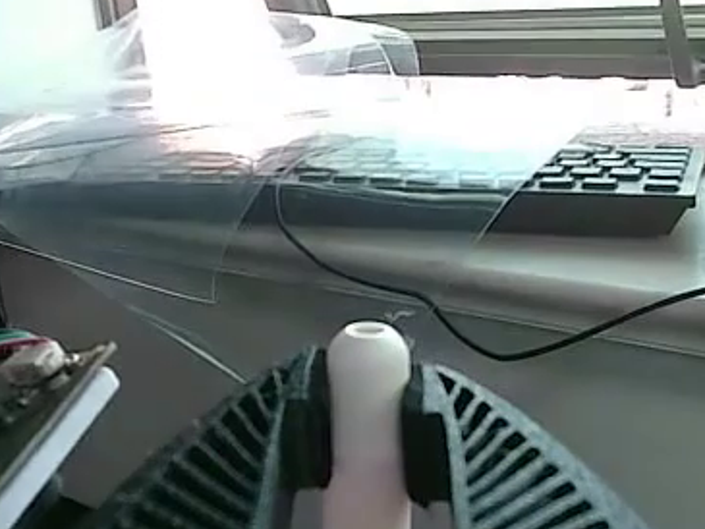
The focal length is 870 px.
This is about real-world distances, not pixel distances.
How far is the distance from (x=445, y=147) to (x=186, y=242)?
0.544 feet

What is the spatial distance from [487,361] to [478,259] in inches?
2.01

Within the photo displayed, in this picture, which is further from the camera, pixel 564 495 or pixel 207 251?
pixel 207 251

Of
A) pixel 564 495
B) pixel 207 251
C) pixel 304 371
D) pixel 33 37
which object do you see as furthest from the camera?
pixel 33 37

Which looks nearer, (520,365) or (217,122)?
(520,365)

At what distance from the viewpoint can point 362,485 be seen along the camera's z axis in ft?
0.45

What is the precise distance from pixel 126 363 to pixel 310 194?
8.96 inches

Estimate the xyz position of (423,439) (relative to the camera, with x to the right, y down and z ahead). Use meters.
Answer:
(0.010, 0.025, 0.127)

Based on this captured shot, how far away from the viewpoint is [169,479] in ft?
0.35

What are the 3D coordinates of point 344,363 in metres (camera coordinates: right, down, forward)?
(-0.001, 0.015, 0.135)

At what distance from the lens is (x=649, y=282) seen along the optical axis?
0.38 m

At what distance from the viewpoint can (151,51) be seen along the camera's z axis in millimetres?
672

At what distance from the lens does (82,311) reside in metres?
0.64

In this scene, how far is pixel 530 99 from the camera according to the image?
649 mm

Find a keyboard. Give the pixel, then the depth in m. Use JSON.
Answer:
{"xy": [601, 178], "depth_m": 0.442}

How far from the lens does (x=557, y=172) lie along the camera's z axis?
18.18 inches

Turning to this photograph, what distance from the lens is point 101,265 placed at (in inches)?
19.39

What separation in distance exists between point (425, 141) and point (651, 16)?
38.2cm
